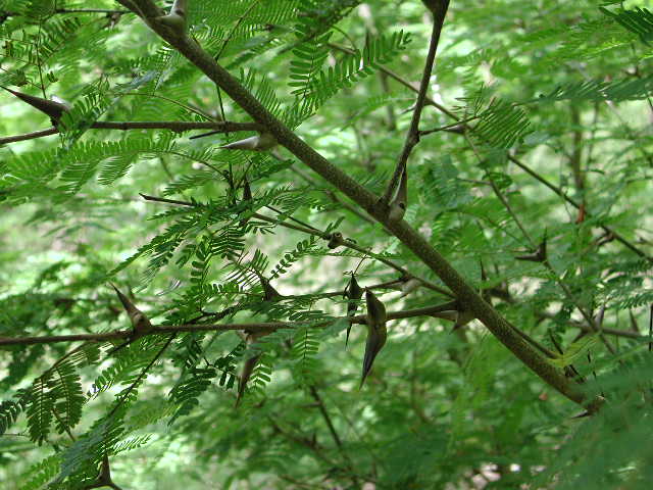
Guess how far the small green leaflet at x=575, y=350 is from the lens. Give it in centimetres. 42.0 cm
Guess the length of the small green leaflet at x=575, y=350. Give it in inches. 0.9 in
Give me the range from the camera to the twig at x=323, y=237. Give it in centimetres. 40.0 cm
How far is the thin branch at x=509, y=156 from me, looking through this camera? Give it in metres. 0.564 m
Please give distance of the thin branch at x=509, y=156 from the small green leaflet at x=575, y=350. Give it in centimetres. 17.2 cm
